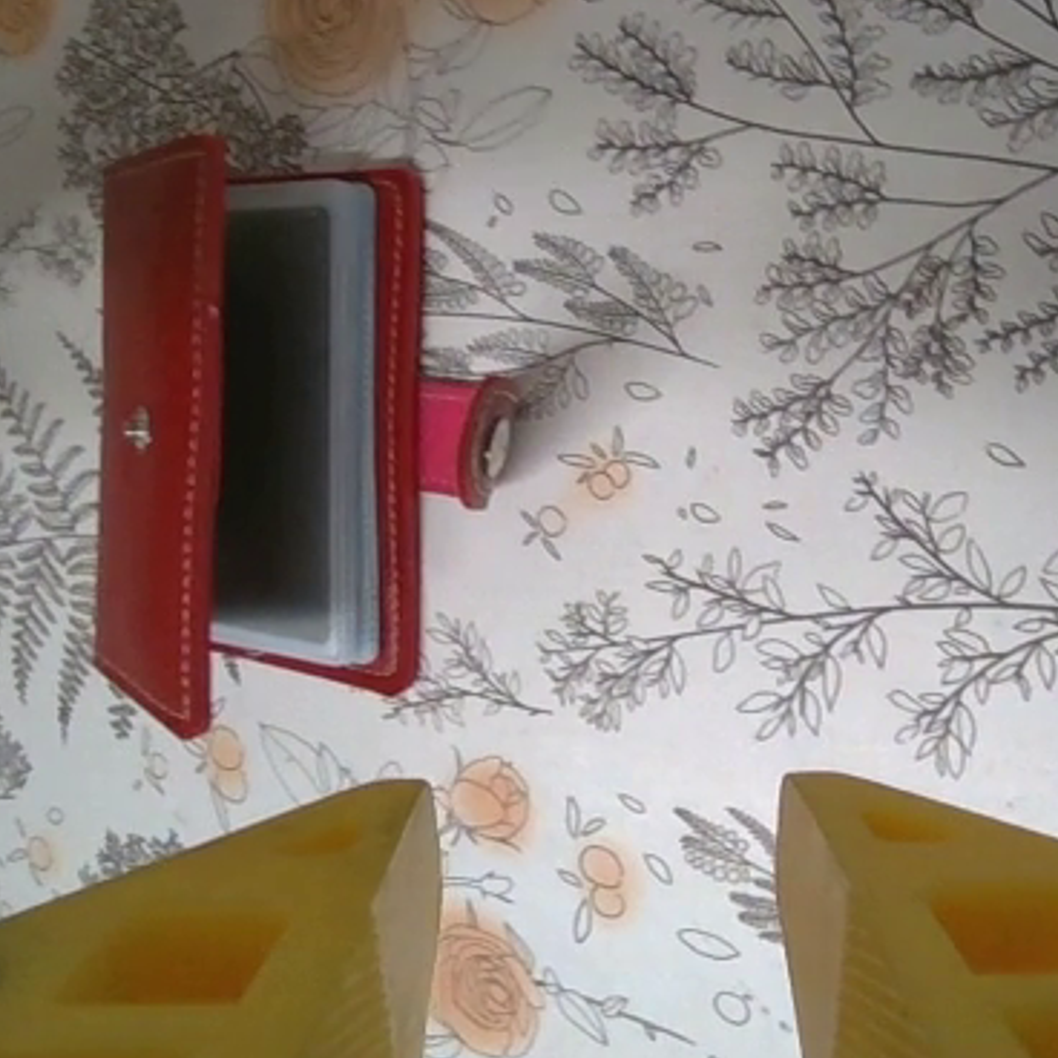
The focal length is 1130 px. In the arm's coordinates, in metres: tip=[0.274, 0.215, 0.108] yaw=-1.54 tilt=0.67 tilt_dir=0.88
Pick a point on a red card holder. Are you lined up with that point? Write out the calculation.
Red card holder: at (162, 196)
Going straight down, the gripper lands at: (915, 616)
Offset right in the image ≈ -0.121 m
Offset up in the image ≈ 0.072 m
Image right, in the arm's axes = (cos(yaw), sin(yaw)) = (cos(-1.54), sin(-1.54)) = (0.031, -1.000)
Image up, in the arm's axes = (-sin(yaw), cos(yaw)) = (1.000, 0.031)
Move = offset right · image right + offset up · image up = -0.121 · (0.031, -1.000) + 0.072 · (1.000, 0.031) = (0.068, 0.123) m
Target = tip + move = (0.274, 0.215) + (0.068, 0.123) = (0.342, 0.338) m
Length of the move = √(0.068² + 0.123²) = 0.141 m
Lined up (within 0.02 m)? 0.141 ≥ 0.02, so no
